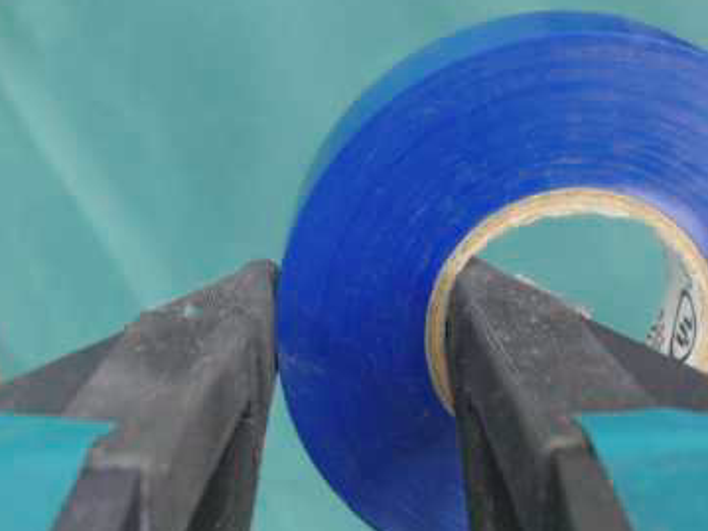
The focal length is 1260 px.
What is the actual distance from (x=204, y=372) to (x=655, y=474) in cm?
4.1

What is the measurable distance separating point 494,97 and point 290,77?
0.980 feet

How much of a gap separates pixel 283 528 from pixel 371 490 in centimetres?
30.6

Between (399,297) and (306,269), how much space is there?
0.038 feet

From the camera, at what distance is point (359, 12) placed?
1.412 feet

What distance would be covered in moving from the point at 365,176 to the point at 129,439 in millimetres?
57

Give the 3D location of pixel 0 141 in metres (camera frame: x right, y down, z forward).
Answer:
(-0.124, -0.044, 0.439)

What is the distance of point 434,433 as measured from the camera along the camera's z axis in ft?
0.512

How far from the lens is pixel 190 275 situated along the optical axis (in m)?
0.444

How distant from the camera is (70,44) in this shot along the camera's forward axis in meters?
0.434

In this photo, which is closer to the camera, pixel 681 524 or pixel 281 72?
pixel 681 524

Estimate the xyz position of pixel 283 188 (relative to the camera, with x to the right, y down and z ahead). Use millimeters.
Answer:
(-25, -27, 439)

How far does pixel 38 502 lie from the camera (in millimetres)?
86

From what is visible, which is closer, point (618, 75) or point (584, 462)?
point (584, 462)

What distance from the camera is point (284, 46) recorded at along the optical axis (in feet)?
1.419

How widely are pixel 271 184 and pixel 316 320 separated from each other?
0.958 feet

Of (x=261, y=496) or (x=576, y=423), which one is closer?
(x=576, y=423)

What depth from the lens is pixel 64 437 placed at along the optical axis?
0.094 meters

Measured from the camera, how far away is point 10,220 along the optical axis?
17.43 inches

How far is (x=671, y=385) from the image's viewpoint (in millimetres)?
110

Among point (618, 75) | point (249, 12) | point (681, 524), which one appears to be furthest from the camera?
point (249, 12)

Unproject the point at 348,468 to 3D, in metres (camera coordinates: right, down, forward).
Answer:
(-0.001, 0.025, 0.157)

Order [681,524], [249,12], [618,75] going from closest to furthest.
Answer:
[681,524], [618,75], [249,12]
